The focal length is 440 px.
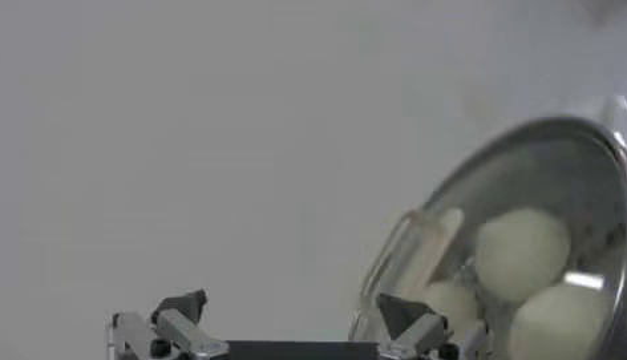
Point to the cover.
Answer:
(593, 201)

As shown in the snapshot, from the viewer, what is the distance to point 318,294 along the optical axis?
0.612 metres

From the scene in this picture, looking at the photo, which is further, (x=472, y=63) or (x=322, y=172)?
(x=472, y=63)

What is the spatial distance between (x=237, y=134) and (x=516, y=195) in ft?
1.262

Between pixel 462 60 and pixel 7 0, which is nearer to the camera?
pixel 7 0

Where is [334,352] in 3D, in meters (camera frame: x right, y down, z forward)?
(0.008, 0.069, 0.175)

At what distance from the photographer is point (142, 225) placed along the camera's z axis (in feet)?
1.897

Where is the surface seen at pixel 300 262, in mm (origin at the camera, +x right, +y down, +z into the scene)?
(-19, 116, 615)

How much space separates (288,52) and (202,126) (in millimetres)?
179

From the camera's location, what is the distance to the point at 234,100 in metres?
0.638

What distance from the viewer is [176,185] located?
23.49 inches

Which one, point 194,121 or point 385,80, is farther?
point 385,80

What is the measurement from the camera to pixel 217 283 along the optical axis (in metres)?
0.586

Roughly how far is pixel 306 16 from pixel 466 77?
282 millimetres

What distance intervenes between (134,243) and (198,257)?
0.088 m

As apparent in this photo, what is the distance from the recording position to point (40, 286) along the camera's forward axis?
0.540 meters

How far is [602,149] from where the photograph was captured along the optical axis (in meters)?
0.312

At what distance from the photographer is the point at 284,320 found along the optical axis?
0.596m
